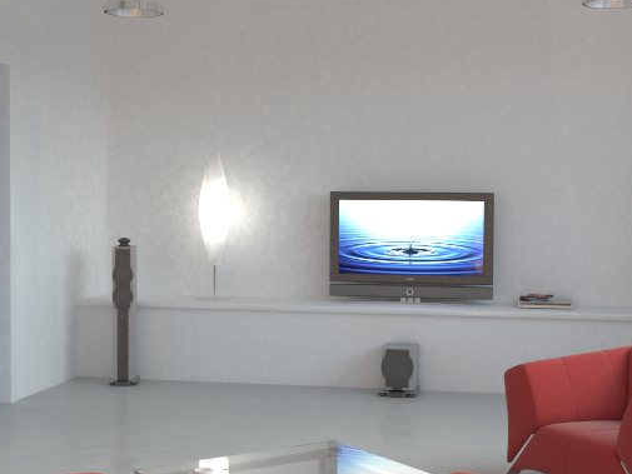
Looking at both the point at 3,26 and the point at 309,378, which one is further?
the point at 309,378

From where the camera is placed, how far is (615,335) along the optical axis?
27.7 feet

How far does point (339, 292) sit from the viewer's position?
30.4ft

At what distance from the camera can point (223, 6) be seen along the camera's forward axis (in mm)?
9624

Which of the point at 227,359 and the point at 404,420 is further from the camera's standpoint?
the point at 227,359

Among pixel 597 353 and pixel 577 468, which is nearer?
pixel 577 468

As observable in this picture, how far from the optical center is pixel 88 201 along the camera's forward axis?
31.3ft

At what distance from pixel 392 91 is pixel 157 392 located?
3.14m

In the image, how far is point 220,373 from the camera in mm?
9133

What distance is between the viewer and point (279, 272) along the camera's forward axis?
31.5 feet

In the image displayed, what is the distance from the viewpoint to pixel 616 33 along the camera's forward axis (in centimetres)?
891

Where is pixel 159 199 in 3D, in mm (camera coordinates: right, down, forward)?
(-1369, -330, 9822)

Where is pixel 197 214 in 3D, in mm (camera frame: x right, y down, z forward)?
(-1034, -197, 9755)

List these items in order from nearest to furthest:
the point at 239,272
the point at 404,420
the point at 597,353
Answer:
the point at 597,353 < the point at 404,420 < the point at 239,272

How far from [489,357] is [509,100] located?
2.14 metres

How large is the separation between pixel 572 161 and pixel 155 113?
3.62 m

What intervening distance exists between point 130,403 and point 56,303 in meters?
1.24

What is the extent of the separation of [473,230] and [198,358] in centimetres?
249

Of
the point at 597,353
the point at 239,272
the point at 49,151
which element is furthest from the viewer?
the point at 239,272

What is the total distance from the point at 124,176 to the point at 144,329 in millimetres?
1464

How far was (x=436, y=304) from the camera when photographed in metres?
9.02

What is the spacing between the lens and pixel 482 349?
28.4ft

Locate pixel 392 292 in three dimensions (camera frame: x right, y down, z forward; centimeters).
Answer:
(63, 46, 915)
